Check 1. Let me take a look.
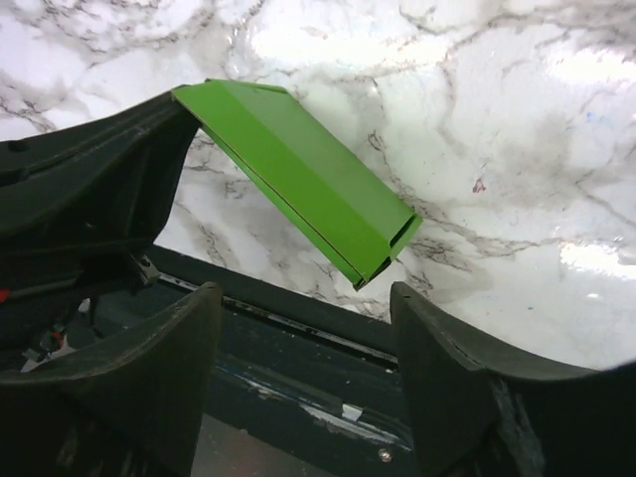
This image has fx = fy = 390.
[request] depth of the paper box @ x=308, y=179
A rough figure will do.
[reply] about 187 millimetres
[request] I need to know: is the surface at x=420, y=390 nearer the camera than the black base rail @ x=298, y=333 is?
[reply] yes
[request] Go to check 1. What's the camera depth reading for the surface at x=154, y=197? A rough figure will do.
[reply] about 205 millimetres
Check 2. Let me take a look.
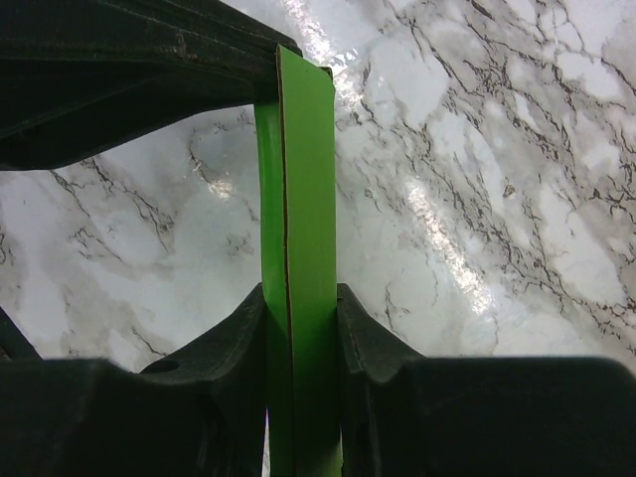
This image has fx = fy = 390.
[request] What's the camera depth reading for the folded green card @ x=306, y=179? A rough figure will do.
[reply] about 112 millimetres
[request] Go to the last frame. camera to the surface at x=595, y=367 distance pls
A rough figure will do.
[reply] about 33 millimetres
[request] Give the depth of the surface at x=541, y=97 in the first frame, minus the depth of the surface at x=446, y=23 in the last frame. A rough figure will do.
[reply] 27 millimetres
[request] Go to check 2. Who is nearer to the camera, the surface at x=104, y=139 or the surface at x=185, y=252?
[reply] the surface at x=104, y=139
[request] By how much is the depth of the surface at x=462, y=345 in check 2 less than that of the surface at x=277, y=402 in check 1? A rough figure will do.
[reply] 129 millimetres
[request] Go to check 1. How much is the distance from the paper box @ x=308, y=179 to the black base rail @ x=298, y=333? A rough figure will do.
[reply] about 168 millimetres
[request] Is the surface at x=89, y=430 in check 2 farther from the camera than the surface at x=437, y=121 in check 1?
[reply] no
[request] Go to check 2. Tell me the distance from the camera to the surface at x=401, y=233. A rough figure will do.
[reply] about 202 millimetres
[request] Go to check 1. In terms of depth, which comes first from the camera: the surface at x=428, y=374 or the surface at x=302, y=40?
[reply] the surface at x=428, y=374
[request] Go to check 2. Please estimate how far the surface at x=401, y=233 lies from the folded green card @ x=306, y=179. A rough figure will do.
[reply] about 102 millimetres
